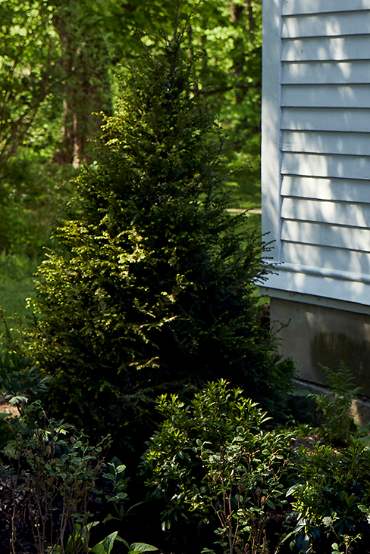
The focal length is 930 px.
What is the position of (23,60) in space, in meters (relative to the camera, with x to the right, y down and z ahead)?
(-2.18, -2.94, 12.81)

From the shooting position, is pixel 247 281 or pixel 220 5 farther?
pixel 220 5

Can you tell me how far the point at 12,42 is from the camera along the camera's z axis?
1272cm

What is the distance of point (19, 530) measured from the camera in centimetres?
390

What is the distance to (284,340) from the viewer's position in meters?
6.48

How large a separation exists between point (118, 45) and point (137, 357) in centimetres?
1074

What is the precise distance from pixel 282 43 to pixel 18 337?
267cm

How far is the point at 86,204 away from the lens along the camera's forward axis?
4.91 metres

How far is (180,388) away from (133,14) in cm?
1236

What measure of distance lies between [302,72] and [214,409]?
2.95 m

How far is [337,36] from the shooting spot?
595 centimetres

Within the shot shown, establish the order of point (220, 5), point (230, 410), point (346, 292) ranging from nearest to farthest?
point (230, 410) → point (346, 292) → point (220, 5)

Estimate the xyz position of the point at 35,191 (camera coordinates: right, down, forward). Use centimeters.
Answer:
(-211, -120, 1325)

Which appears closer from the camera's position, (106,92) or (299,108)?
(299,108)

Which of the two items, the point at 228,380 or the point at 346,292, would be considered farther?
the point at 346,292

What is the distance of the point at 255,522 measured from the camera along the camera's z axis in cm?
369

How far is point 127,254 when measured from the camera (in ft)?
15.1

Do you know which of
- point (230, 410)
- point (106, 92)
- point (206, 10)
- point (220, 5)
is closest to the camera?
point (230, 410)

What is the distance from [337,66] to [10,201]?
7.77m

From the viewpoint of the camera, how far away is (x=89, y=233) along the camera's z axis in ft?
15.8

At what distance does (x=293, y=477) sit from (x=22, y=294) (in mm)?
6924

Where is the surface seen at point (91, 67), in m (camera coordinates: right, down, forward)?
(-1.32, -2.96, 13.34)

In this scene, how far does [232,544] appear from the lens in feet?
11.2
